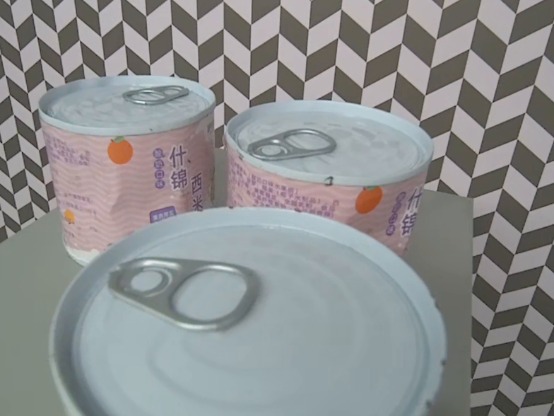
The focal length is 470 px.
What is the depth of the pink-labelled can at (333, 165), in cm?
16.0
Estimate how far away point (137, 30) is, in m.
0.444
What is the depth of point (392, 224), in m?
0.161
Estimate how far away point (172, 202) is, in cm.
19.8
